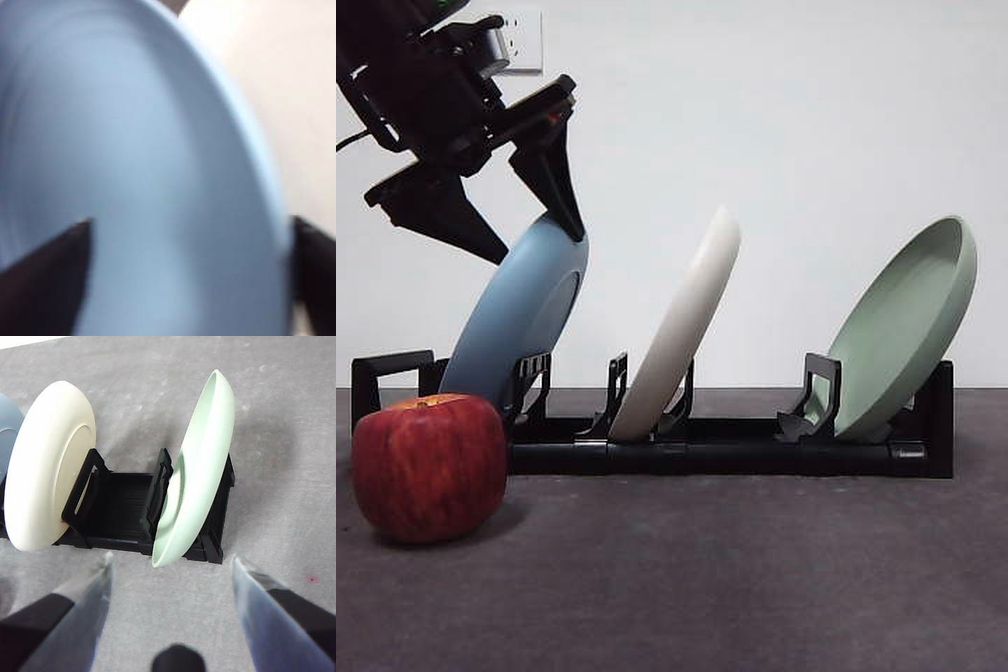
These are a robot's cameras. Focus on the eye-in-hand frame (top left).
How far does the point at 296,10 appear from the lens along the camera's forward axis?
0.224 m

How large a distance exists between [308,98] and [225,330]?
0.459 ft

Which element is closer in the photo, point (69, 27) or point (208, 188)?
point (208, 188)

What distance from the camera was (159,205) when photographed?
0.166 meters

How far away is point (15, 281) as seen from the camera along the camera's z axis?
0.095m

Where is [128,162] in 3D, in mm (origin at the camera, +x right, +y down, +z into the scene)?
(-15, -2, 172)

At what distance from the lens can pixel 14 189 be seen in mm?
219

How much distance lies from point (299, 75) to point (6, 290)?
194mm

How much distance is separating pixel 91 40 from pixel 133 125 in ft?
0.122

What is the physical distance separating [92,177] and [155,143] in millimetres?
35

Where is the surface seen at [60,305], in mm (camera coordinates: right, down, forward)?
(-26, 33, 110)

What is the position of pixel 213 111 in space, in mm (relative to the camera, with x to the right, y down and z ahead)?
(16, -20, 151)

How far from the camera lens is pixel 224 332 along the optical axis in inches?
5.82

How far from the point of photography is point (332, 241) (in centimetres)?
11.1

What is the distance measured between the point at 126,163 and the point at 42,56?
0.061m

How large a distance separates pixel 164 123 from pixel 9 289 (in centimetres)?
8.6

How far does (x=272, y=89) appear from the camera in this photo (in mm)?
249

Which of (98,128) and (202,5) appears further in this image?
(202,5)

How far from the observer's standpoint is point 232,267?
14.5 centimetres

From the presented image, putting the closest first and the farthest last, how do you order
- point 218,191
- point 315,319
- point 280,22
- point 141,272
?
point 315,319 < point 218,191 < point 141,272 < point 280,22

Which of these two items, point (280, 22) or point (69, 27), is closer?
point (69, 27)

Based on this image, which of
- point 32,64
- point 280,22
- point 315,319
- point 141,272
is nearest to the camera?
point 315,319

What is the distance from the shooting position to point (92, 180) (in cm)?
18.4
